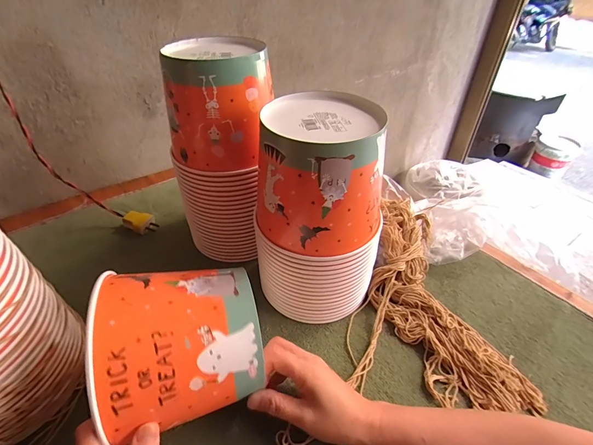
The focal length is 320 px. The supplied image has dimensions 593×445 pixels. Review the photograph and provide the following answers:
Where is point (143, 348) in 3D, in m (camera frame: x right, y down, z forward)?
(-0.125, 0.103, 0.262)

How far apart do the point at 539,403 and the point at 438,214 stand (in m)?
0.283

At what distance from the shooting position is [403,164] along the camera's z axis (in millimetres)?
1411

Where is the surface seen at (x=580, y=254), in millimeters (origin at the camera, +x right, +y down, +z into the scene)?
(1473, 166, 1671)

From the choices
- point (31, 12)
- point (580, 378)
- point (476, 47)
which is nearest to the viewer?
point (580, 378)

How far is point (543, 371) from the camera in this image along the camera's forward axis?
39.0 centimetres

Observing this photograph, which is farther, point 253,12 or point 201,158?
point 253,12

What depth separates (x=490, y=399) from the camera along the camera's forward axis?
36.1cm

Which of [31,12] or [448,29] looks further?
[448,29]

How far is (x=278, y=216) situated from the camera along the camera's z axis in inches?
13.86

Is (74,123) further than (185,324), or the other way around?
(74,123)

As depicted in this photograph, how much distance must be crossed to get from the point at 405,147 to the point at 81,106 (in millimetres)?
1151

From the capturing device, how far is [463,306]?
18.15 inches

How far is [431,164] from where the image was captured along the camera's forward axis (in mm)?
1283

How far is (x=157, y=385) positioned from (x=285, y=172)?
215 mm

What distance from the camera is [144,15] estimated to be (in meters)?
0.589

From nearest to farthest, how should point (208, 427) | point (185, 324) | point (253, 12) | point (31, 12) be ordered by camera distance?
point (185, 324) → point (208, 427) → point (31, 12) → point (253, 12)

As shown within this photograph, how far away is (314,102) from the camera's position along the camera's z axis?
0.373 metres

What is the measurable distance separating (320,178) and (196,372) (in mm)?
204

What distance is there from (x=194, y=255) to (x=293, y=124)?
1.070 feet

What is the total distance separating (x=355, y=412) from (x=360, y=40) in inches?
36.55

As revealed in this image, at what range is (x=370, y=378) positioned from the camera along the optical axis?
385 millimetres

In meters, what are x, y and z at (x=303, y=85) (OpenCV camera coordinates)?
(0.019, -0.372, 0.877)
